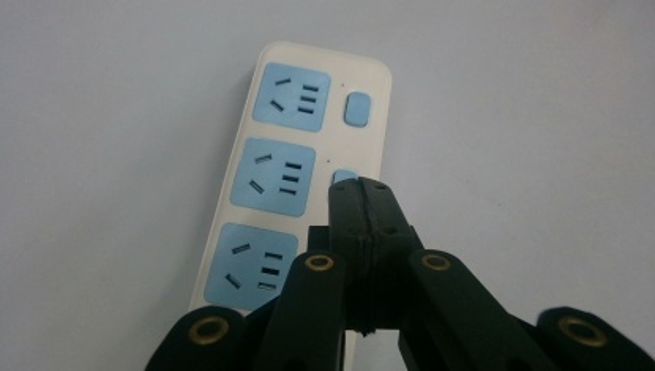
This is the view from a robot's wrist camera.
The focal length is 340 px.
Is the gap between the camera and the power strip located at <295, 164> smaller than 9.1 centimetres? no
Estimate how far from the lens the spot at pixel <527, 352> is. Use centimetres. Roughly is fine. The camera is 5 centimetres from the spot at pixel <527, 352>.
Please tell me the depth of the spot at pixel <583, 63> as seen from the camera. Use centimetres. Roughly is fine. Maybe 23 centimetres.
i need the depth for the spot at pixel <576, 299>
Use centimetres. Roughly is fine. The depth is 18 centimetres.
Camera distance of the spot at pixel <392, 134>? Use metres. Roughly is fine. Estimated at 0.20 metres.
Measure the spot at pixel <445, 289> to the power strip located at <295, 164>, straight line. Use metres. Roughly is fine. Best guess: 0.11 metres.
